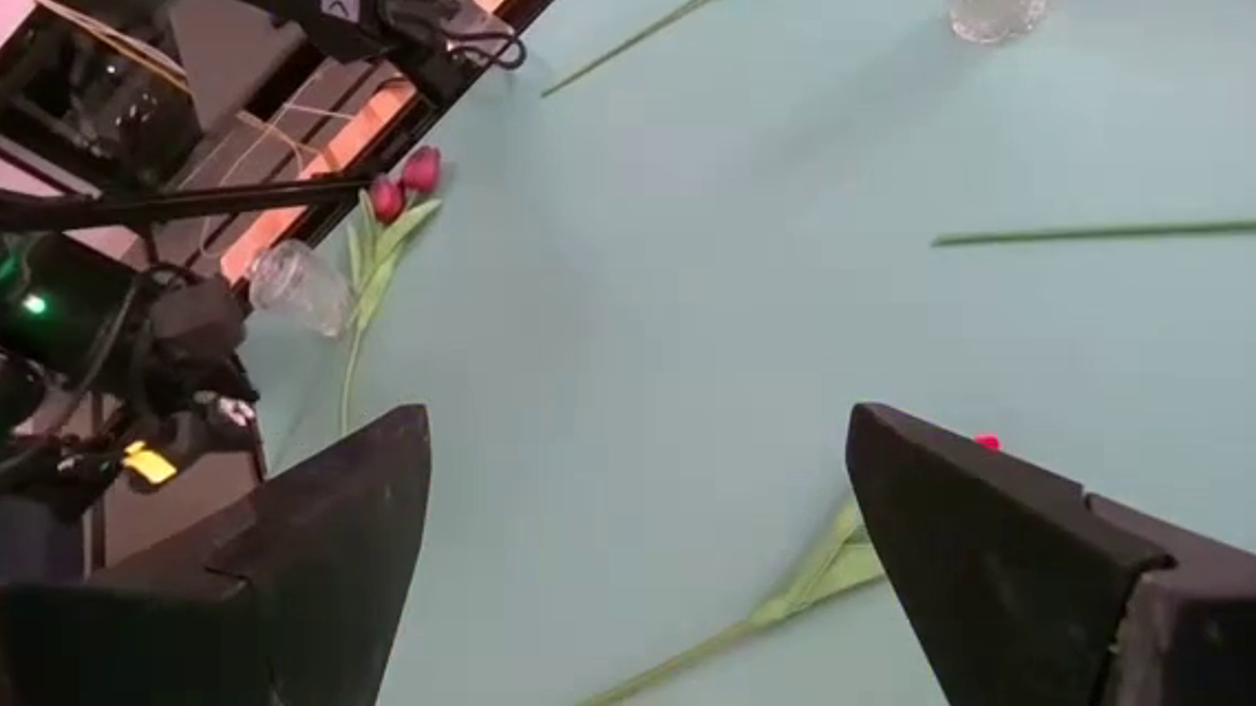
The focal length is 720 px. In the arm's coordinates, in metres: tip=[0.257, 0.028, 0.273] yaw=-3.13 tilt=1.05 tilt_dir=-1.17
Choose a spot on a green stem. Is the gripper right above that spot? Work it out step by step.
Green stem: pixel (733, 634)
Spot straight below the gripper: (971, 652)
Error right in the image ≈ -0.107 m
Error up in the image ≈ 0.015 m
Image right, in the arm's axes = (cos(yaw), sin(yaw)) = (cos(-3.13), sin(-3.13)) = (-1.000, -0.012)
Image up, in the arm's axes = (-sin(yaw), cos(yaw)) = (0.012, -1.000)
Move = error right · image right + error up · image up = -0.107 · (-1.000, -0.012) + 0.015 · (0.012, -1.000) = (0.107, -0.014) m
New position = tip + move = (0.257, 0.028) + (0.107, -0.014) = (0.364, 0.014) m
Length of the move = √(0.107² + (-0.014)²) = 0.108 m
Lined up (within 0.02 m)? 0.108 ≥ 0.02, so no
